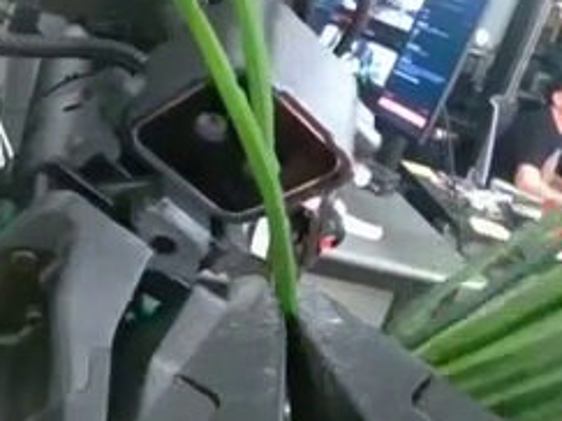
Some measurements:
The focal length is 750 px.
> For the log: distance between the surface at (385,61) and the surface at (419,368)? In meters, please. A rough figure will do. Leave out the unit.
1.30
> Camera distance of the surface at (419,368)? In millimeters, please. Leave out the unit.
78
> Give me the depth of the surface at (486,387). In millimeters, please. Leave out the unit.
137
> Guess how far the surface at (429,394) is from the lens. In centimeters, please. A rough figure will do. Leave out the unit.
7
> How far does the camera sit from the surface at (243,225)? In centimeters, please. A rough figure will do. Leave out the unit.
21
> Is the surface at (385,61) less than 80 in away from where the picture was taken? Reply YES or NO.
YES
